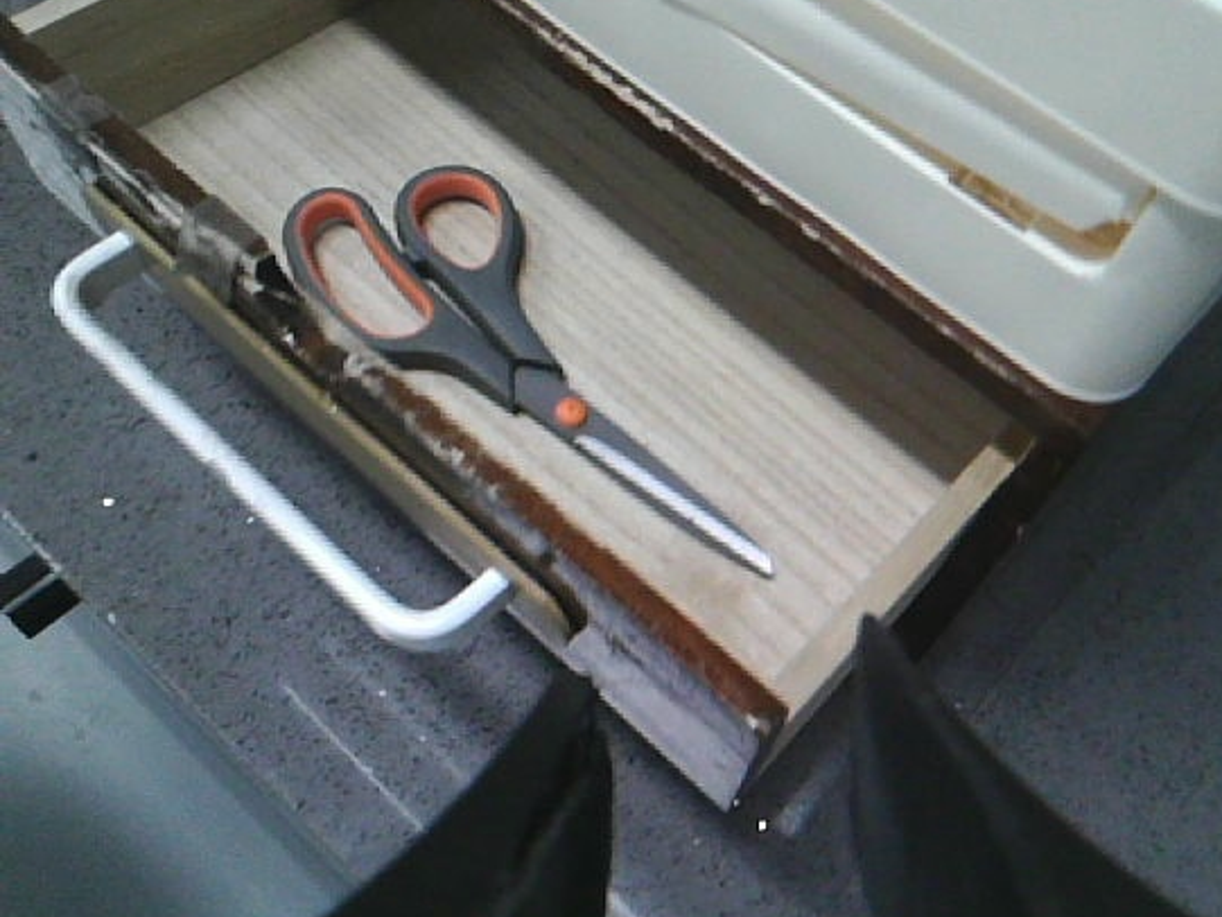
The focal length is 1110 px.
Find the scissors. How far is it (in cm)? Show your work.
Location: (475, 335)
Endpoints: (357, 194), (772, 571)
Apparent span = sqrt((772 - 357)^2 + (571 - 194)^2) = 561 px
Physical span ≈ 18.5 cm
Depth = focal length * physical span / apparent span = 1110 * 18.5 / 561 = 36.6 cm
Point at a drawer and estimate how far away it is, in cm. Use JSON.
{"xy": [267, 66], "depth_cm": 40.9}
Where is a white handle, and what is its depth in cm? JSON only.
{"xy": [114, 263], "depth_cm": 32.0}
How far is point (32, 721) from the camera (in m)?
1.205
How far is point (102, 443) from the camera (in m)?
0.462
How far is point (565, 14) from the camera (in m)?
0.311
